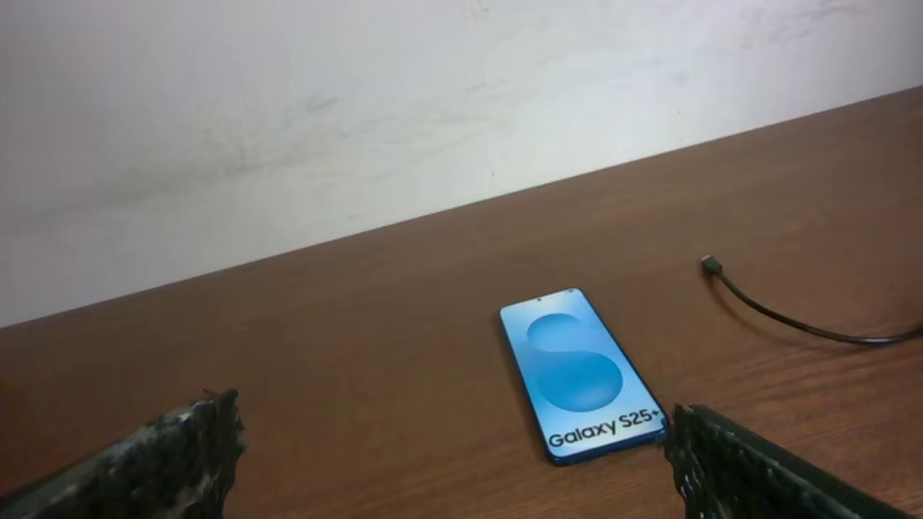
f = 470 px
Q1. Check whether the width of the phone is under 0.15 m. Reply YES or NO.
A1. YES

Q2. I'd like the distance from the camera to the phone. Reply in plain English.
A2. The camera is 0.294 m from the phone.

